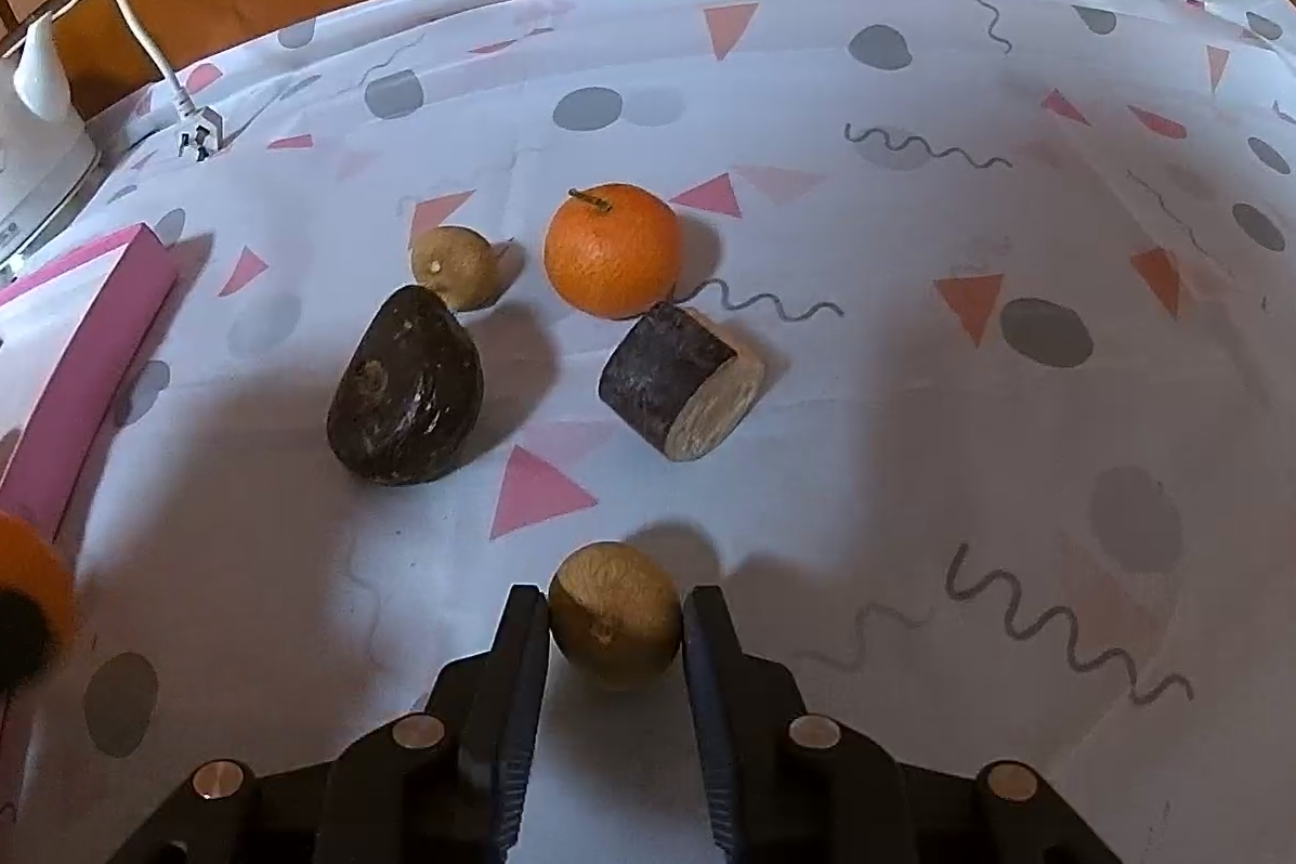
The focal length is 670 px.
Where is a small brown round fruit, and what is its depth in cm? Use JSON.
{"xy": [615, 616], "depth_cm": 11.7}
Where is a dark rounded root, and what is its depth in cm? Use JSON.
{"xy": [407, 392], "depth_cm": 14.9}
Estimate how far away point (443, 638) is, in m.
0.14
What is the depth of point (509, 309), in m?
0.20
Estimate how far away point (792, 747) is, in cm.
7.4
